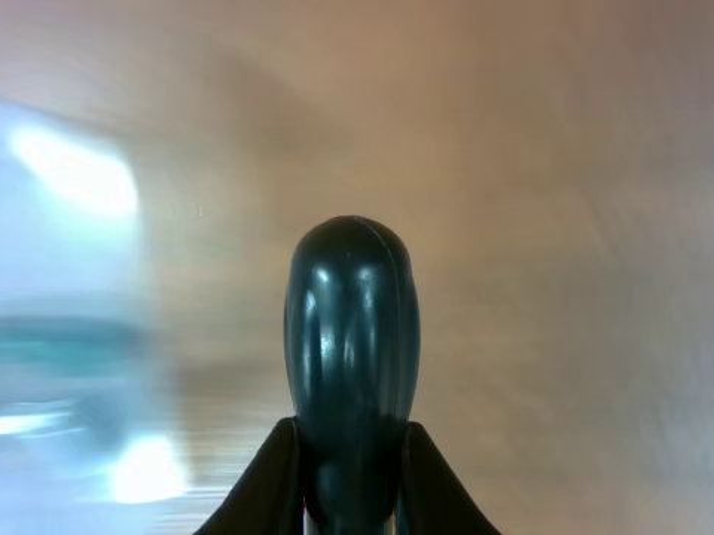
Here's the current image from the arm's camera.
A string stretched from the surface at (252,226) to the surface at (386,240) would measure 4 inches.
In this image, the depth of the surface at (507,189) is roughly 6 inches.
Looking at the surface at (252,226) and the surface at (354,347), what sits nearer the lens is the surface at (354,347).
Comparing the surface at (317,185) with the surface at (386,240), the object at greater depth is the surface at (317,185).
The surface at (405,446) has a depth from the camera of 3 inches.
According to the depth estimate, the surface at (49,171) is 7 inches from the camera.
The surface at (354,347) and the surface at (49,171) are 7 inches apart.
